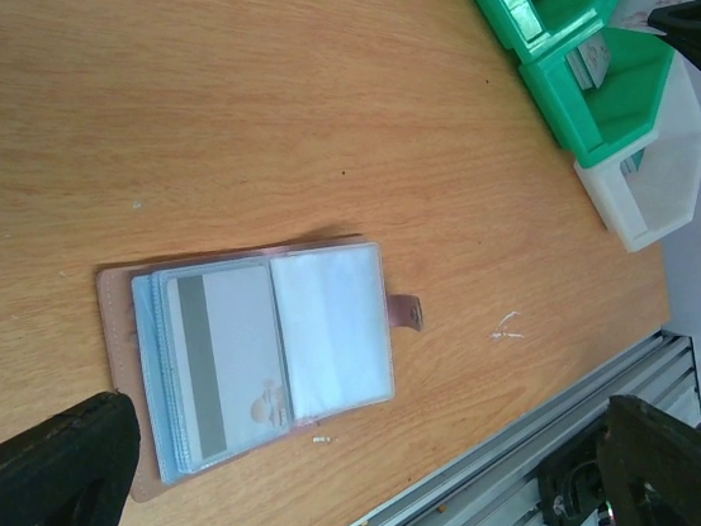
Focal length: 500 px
Question: What's the range from the camera to the surface at (398,152)? Roughly is fine.
Answer: approx. 34 cm

Question: What's the range from the camera to the surface at (1,208)? Roughly is fine.
Answer: approx. 20 cm

Question: What's the range from the camera to the surface at (236,161)? Roughly is fine.
Answer: approx. 27 cm

Question: What's the range from the camera to the surface at (434,403)? Roughly is fine.
Answer: approx. 35 cm

Question: What's the range from the camera to the surface at (434,204)? Roughly is fine.
Answer: approx. 36 cm

Question: What's the range from the camera to the surface at (451,515)? Roughly is fine.
Answer: approx. 36 cm

Question: Camera distance of the surface at (212,185)? Roughly is fine.
Answer: approx. 26 cm

Question: How far from the surface at (434,204) is the surface at (1,208)? Roughly is fine.
Answer: approx. 26 cm

